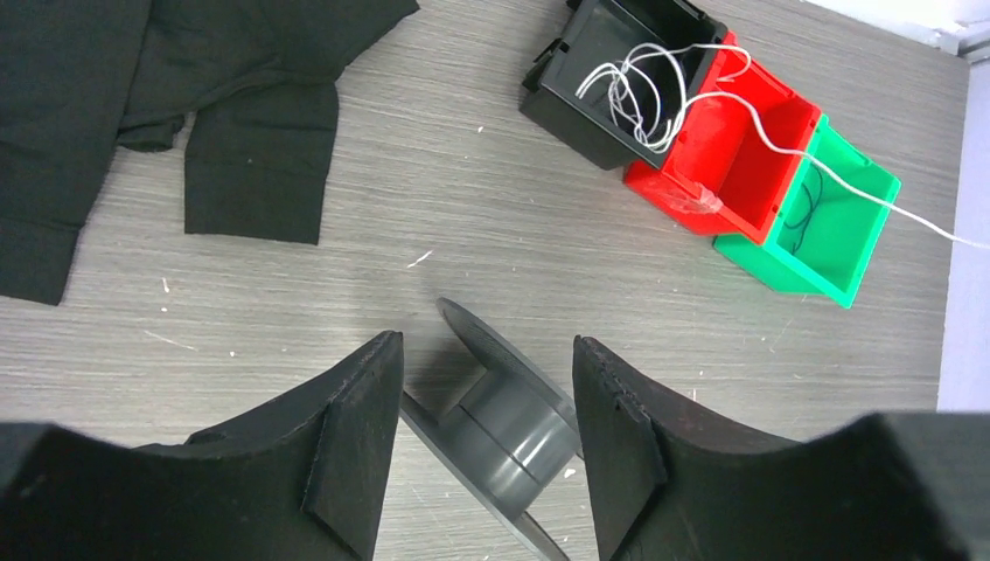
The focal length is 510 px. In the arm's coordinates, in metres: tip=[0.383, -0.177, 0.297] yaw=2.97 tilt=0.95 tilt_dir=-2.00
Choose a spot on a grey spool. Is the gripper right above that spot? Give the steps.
Grey spool: pixel (503, 438)
Where the gripper would land: (374, 316)
Offset right in the image ≈ 0.061 m
Offset up in the image ≈ -0.070 m
Image right, in the arm's axes = (cos(yaw), sin(yaw)) = (cos(2.97), sin(2.97)) = (-0.985, 0.171)
Image up, in the arm's axes = (-sin(yaw), cos(yaw)) = (-0.171, -0.985)
Move = offset right * image right + offset up * image up = 0.061 * (-0.985, 0.171) + (-0.070) * (-0.171, -0.985) = (-0.048, 0.079) m
New position = tip + move = (0.383, -0.177) + (-0.048, 0.079) = (0.335, -0.098) m
Distance to move = sqrt((-0.048)^2 + 0.079^2) = 0.092 m
Lined up (within 0.02 m)? 0.092 >= 0.02, so no
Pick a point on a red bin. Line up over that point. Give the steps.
Red bin: pixel (740, 186)
Where the gripper would land: (374, 316)
Offset right in the image ≈ 0.342 m
Offset up in the image ≈ 0.125 m
Image right, in the arm's axes = (cos(yaw), sin(yaw)) = (cos(2.97), sin(2.97)) = (-0.985, 0.171)
Image up, in the arm's axes = (-sin(yaw), cos(yaw)) = (-0.171, -0.985)
Move = offset right * image right + offset up * image up = 0.342 * (-0.985, 0.171) + 0.125 * (-0.171, -0.985) = (-0.358, -0.065) m
New position = tip + move = (0.383, -0.177) + (-0.358, -0.065) = (0.025, -0.242) m
Distance to move = sqrt((-0.358)^2 + (-0.065)^2) = 0.364 m
Lined up before the move (within 0.02 m)? 0.364 >= 0.02, so no
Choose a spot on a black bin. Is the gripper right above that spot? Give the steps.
Black bin: pixel (613, 23)
Where the gripper would land: (374, 316)
Offset right in the image ≈ 0.214 m
Offset up in the image ≈ 0.274 m
Image right, in the arm's axes = (cos(yaw), sin(yaw)) = (cos(2.97), sin(2.97)) = (-0.985, 0.171)
Image up, in the arm's axes = (-sin(yaw), cos(yaw)) = (-0.171, -0.985)
Move = offset right * image right + offset up * image up = 0.214 * (-0.985, 0.171) + 0.274 * (-0.171, -0.985) = (-0.258, -0.233) m
New position = tip + move = (0.383, -0.177) + (-0.258, -0.233) = (0.125, -0.410) m
Distance to move = sqrt((-0.258)^2 + (-0.233)^2) = 0.348 m
Lined up (within 0.02 m)? 0.348 >= 0.02, so no
